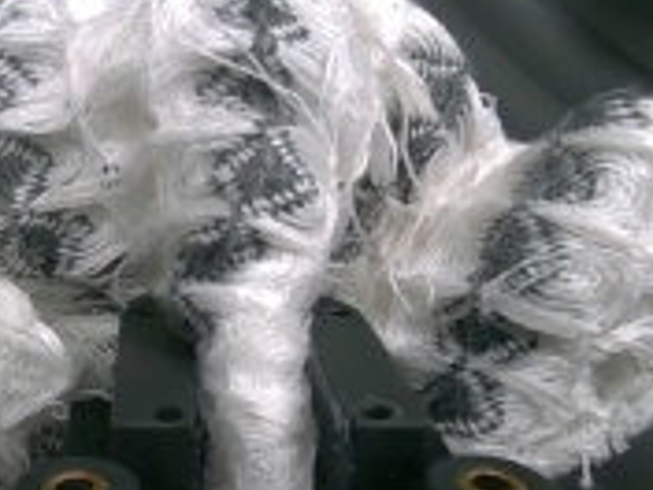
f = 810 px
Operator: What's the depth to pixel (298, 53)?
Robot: It's roughly 9.5 cm from the lens.
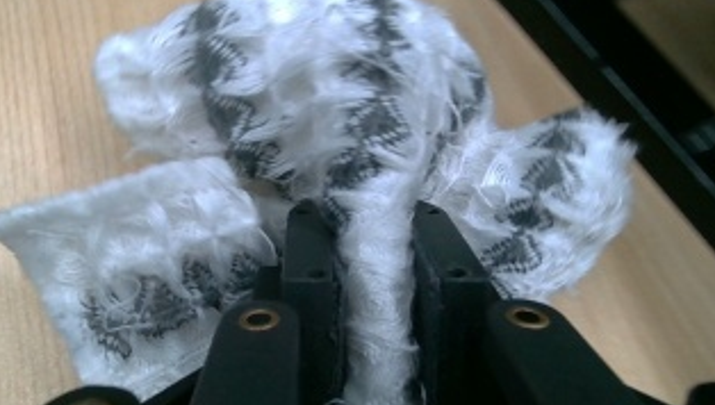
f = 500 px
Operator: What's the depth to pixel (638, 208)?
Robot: It's roughly 15.4 cm from the lens.
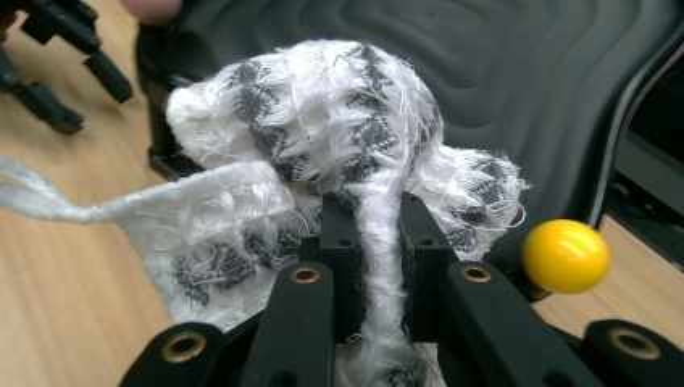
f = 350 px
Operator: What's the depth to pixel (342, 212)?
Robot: It's roughly 9.2 cm from the lens.
